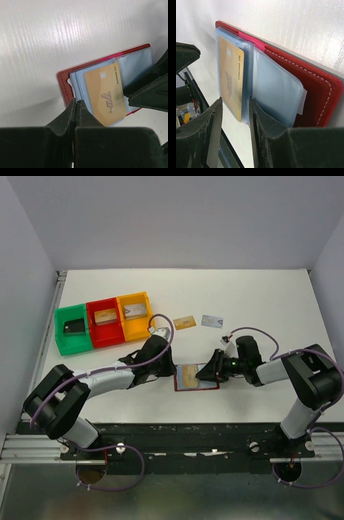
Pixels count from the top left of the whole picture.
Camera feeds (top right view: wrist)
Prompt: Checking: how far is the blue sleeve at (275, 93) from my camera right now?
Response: roughly 105 millimeters

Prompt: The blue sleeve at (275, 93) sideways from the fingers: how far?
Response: right 29 millimeters

